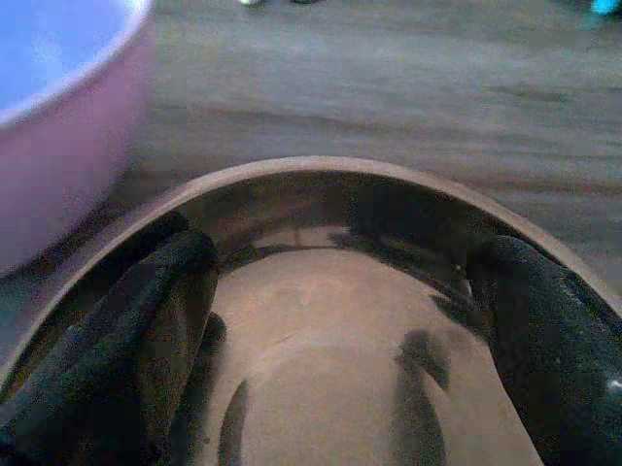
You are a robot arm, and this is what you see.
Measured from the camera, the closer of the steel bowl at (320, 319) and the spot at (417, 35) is the steel bowl at (320, 319).
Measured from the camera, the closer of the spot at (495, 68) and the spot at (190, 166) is the spot at (190, 166).
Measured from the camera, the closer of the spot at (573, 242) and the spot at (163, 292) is the spot at (163, 292).
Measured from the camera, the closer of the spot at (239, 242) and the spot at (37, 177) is the spot at (37, 177).
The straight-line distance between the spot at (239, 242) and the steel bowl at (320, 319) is 0.033 m.
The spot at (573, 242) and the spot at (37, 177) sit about 0.160 m from each other.
